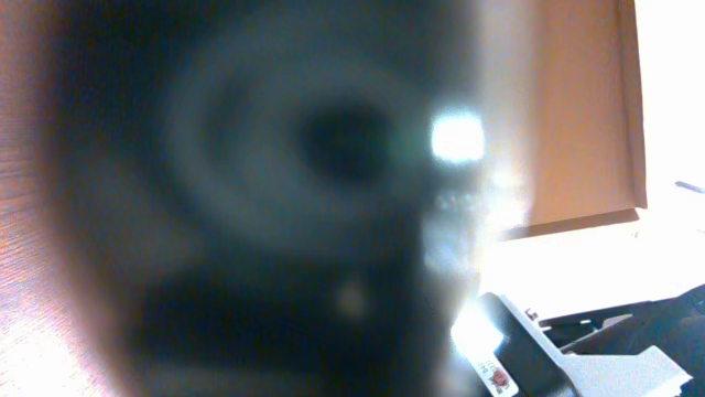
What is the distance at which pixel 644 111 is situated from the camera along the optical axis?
855mm

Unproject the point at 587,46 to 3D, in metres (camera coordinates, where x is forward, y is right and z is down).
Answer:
(0.841, 0.556, -0.361)

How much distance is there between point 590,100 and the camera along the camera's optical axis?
2.845ft

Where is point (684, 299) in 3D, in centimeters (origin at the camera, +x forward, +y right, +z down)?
(20.2, 18.8, 5.7)

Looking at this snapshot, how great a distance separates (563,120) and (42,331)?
0.993 meters

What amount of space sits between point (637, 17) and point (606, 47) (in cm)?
8.0

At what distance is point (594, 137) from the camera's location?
0.878 meters

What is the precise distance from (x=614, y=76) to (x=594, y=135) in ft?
0.475

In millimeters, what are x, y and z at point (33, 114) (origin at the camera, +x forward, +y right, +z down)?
(236, -214, -57)

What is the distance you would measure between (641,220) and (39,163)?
3.737 feet

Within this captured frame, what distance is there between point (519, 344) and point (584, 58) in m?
0.960

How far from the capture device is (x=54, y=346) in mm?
221

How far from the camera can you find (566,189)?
0.872 meters

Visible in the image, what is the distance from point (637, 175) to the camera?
0.892 meters

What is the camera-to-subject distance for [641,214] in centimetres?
89.1

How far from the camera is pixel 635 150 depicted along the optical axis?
0.888 metres

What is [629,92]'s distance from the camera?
0.865 meters

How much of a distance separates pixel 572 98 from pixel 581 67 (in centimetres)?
7.4
